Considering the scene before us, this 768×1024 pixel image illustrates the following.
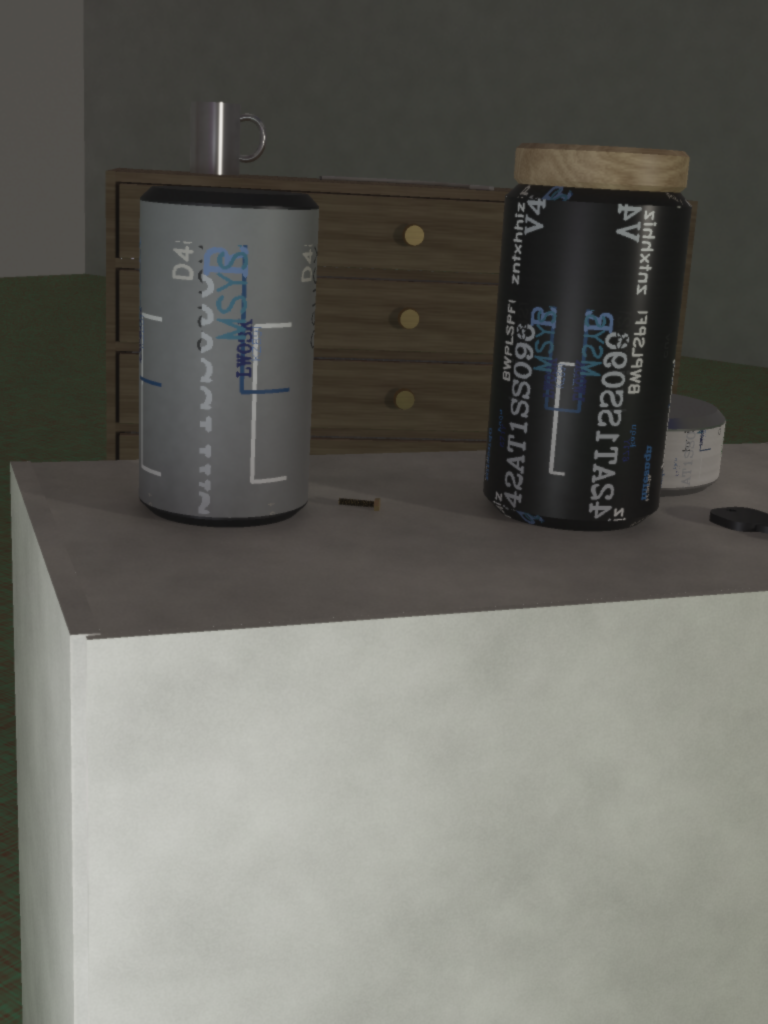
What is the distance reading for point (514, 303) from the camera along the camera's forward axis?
0.499 m

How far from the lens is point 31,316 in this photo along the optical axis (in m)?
4.304

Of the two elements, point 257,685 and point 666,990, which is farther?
point 666,990

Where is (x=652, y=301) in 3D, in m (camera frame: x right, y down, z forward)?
(0.100, -0.078, 0.487)

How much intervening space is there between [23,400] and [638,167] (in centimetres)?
258.8

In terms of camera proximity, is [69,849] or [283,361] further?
[283,361]

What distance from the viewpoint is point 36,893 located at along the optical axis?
1.728ft

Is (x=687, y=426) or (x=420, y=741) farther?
(x=687, y=426)

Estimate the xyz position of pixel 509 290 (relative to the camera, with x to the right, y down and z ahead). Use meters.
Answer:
(0.048, -0.085, 0.502)

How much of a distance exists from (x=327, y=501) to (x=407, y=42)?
4.403 meters

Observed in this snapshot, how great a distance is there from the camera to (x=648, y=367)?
1.620 feet

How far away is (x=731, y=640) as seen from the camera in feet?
1.472

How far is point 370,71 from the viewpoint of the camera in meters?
4.729

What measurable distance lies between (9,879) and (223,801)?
27.21 inches

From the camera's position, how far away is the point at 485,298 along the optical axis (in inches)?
65.65

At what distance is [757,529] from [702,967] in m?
0.169

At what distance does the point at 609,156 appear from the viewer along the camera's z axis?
1.544ft
